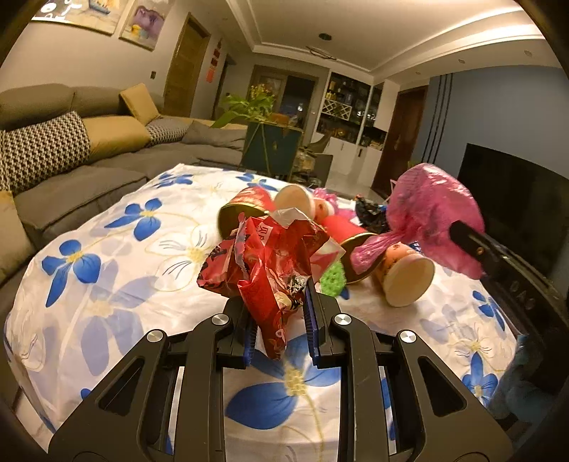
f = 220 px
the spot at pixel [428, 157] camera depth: 8.2ft
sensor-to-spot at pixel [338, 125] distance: 14.8ft
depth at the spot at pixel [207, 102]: 11.2ft
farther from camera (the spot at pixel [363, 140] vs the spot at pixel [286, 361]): the spot at pixel [363, 140]
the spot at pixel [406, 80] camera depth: 9.7ft
